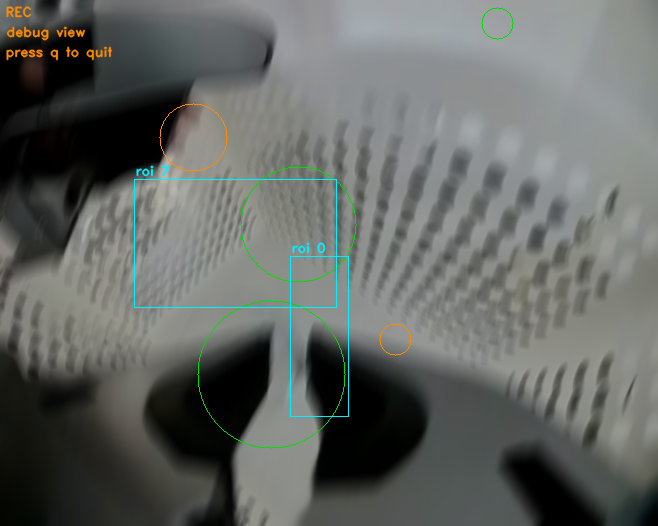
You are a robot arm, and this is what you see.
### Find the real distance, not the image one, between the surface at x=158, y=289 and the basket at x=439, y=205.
The distance is about 0.289 m.

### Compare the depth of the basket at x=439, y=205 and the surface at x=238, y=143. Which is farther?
The surface at x=238, y=143 is the more distant one.

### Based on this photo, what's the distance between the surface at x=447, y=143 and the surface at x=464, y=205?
roughly 0.030 m

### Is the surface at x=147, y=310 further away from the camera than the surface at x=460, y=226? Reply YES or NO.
YES

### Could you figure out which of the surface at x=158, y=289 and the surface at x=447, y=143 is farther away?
The surface at x=158, y=289 is the farther one.

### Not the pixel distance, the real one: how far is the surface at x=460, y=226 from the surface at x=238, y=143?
About 0.200 m.

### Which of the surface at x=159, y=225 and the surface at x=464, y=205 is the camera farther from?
The surface at x=159, y=225, it's more distant.

